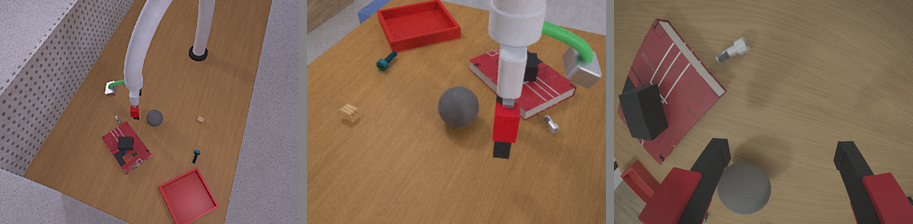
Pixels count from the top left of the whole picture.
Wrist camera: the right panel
the book at (674, 84) depth (from camera) ... 5.5 inches
distance camera to the bolt at (734, 50) ... 5.1 inches
depth to the ball at (743, 188) ... 5.6 inches
depth to the block at (644, 112) ... 4.8 inches
deeper of the tray at (638, 183) and point (646, 180) ... the tray at (638, 183)
